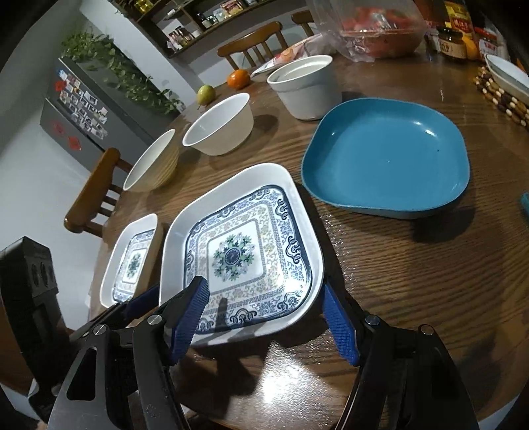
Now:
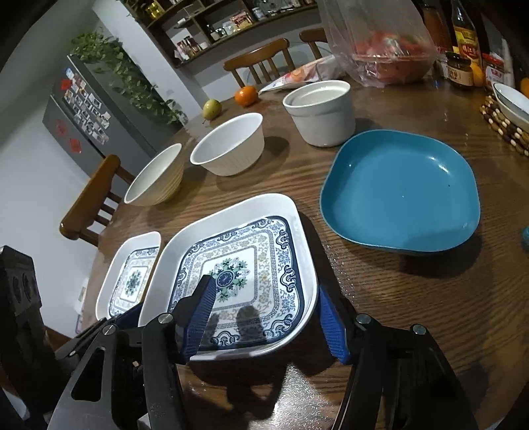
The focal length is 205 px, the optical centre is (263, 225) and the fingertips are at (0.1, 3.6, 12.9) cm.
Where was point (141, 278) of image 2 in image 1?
[141, 260]
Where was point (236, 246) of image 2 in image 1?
[237, 222]
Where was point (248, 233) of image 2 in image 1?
[246, 206]
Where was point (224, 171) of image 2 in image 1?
[216, 151]
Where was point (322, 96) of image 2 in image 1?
[305, 70]
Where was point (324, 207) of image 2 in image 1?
[306, 175]
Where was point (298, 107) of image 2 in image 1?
[280, 82]
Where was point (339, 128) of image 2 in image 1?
[324, 101]
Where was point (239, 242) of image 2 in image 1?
[239, 217]
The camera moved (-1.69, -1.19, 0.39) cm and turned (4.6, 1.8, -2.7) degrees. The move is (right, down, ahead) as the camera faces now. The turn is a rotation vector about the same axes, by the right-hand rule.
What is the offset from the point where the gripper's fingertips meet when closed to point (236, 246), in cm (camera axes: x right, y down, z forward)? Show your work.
Same point in image 1: (237, 222)
Lens distortion: small
Without the rotation = (237, 222) rotated by (-4.6, -1.8, 2.7) degrees = (230, 237)
Shift in y = 237 - 246 = -9 px, too small to triangulate
Estimated depth ≈ 18.2 cm
Right of the camera = (x - centre x) * depth / focal length = (236 - 263) * 18.2 / 205 = -2.4 cm
Down from the camera = (y - centre y) * depth / focal length = (246 - 225) * 18.2 / 205 = 1.9 cm
Offset = (right, down, depth) - fingertips = (-2.4, 1.9, 18.2) - (0.1, 3.6, 12.9) = (-2.5, -1.7, 5.3) cm
Between the fingers? no
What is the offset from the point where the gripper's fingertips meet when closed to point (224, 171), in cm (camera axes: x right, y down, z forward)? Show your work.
Same point in image 1: (216, 151)
Lens distortion: too large to triangulate
Estimated depth ≈ 25.6 cm
Right of the camera ≈ -4.9 cm
Down from the camera ≈ -7.1 cm
Offset = (right, down, depth) - fingertips = (-4.9, -7.1, 25.6) - (0.1, 3.6, 12.9) = (-5.0, -10.7, 12.7) cm
Between the fingers? no
